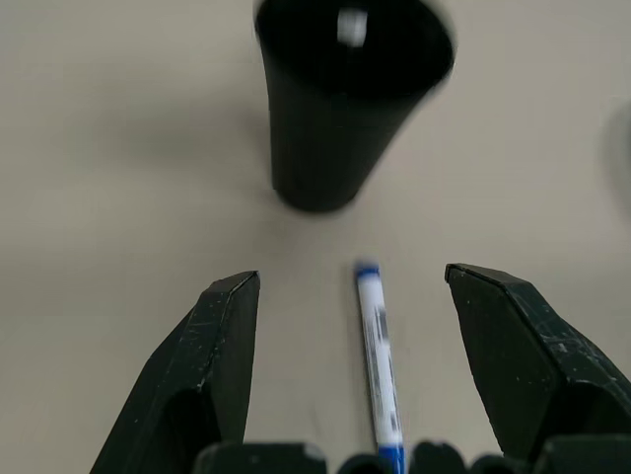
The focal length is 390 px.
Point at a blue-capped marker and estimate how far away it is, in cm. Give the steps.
Pixel: (378, 361)
Edges: (366, 370), (393, 366)
Apparent size = √((393 - 366)² + (370 - 366)²) = 27 px
True size ≈ 1.5 cm
Distance = focal length × true size / apparent size = 390 × 1.5 / 27 = 21.7 cm
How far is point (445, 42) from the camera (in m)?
0.158
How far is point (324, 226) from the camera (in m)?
0.255
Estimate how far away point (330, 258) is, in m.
0.248
